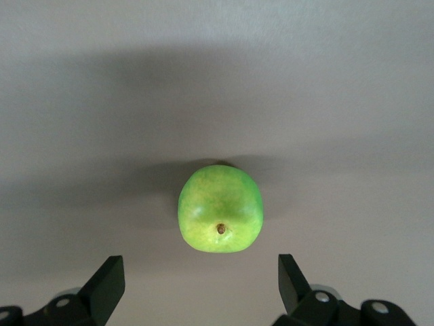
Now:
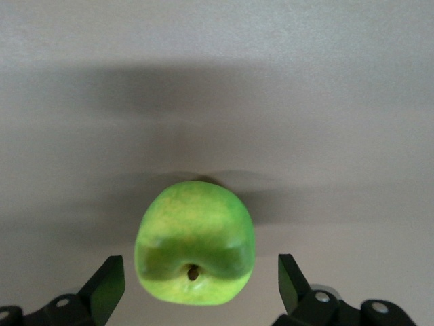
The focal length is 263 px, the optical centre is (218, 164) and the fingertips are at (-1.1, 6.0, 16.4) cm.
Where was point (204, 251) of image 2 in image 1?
[229, 212]
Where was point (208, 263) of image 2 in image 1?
[232, 220]
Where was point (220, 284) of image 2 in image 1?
[240, 235]
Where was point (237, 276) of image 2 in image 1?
[252, 229]
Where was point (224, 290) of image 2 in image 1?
[244, 239]
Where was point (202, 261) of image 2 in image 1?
[227, 219]
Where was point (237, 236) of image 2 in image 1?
[250, 201]
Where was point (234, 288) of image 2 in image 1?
[251, 237]
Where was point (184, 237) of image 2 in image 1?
[215, 203]
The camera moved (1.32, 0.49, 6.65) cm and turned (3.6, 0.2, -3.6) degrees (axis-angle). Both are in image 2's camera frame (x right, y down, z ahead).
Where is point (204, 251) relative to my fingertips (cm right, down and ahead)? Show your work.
Match in image 1: (229, 212)
Lens distortion: small
With the camera's turn undone = (229, 212) rotated by (-3.6, -0.2, 3.6) degrees = (225, 230)
Shift in x = 225 - 204 = 21 px
Pixels from centre = 225 - 218 = 7 px
Depth = (focal length · move right - pixels from centre · move ahead) / shift = (263 · 1.32 - 7 · 6.65) / 21 = (347.16 - 46.55) / 21 = 300.61 / 21 = 14.3 cm
Right of the camera = (x - centre x) · depth / focal length = (204 - 218) · 14.3 / 263 = -0.8 cm
Down from the camera = (y - centre y) · depth / focal length = (251 - 164) · 14.3 / 263 = 4.7 cm
From the fingertips = (right, down, depth) - fingertips = (-0.8, 4.7, 14.3) - (-1.1, 6.0, 16.4) = (0.3, -1.3, -2.1) cm
Between the fingers? maybe
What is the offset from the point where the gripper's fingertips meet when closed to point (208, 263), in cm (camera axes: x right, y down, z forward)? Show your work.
Match in image 1: (232, 220)
Lens distortion: small
With the camera's turn undone = (232, 220) rotated by (-3.6, -0.2, 3.6) degrees = (227, 238)
Shift in y = 238 - 263 = -25 px
Pixels from centre = 238 - 164 = 74 px
Depth = (focal length · move down - pixels from centre · move ahead) / shift = (263 · 0.49 - 74 · 6.65) / (-25) = (128.87 - 492.1) / (-25) = -363.23 / (-25) = 14.5 cm
Right of the camera = (x - centre x) · depth / focal length = (208 - 218) · 14.5 / 263 = -0.6 cm
Down from the camera = (y - centre y) · depth / focal length = (263 - 164) · 14.5 / 263 = 5.5 cm
From the fingertips = (right, down, depth) - fingertips = (-0.6, 5.5, 14.5) - (-1.1, 6.0, 16.4) = (0.5, -0.5, -1.9) cm
Between the fingers? yes
